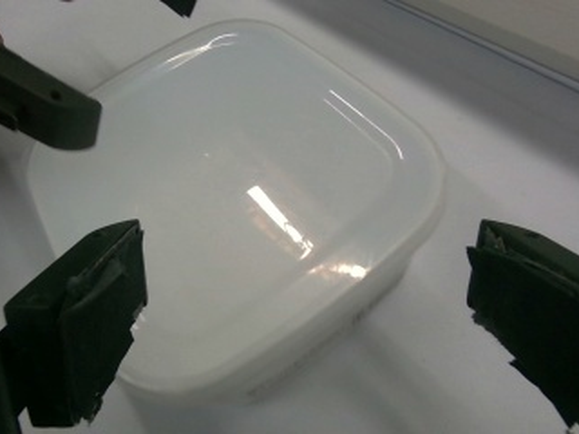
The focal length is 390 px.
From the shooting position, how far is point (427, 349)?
0.150 m

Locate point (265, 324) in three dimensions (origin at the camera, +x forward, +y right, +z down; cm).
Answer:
(16.3, -1.0, 4.5)

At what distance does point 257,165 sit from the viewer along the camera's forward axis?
204 mm

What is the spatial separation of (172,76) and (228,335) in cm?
17.1

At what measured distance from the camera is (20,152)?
0.759 ft

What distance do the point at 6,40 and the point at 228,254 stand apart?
0.270 m

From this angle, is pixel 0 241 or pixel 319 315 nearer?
pixel 319 315

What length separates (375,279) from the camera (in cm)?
16.7

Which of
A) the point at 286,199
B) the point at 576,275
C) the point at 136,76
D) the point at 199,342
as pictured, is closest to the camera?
the point at 576,275

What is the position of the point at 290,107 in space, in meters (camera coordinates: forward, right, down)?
(0.222, 0.000, -0.062)

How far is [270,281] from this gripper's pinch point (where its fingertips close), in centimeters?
6.4

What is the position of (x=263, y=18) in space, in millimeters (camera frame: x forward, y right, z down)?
(268, -18, -136)

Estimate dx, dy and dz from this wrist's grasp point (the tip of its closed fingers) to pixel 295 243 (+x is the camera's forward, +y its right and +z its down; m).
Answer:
(0.066, -0.001, 0.005)

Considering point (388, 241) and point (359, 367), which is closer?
point (359, 367)

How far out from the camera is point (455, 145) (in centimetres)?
19.5

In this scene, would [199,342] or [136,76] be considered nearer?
[199,342]

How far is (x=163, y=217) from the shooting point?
0.194 metres

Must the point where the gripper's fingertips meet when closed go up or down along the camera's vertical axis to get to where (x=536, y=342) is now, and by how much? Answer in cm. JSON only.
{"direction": "down", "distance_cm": 1.7}

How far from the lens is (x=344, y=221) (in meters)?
0.182

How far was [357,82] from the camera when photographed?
225mm

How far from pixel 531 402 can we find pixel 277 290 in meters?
0.099

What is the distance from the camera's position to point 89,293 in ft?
0.221

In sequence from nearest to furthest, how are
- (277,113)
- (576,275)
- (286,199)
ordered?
(576,275)
(286,199)
(277,113)

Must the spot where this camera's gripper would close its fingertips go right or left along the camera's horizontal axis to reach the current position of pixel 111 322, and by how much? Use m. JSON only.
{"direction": "left", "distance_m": 0.038}

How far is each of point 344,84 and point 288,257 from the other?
0.365 feet

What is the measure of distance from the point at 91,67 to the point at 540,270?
0.287m
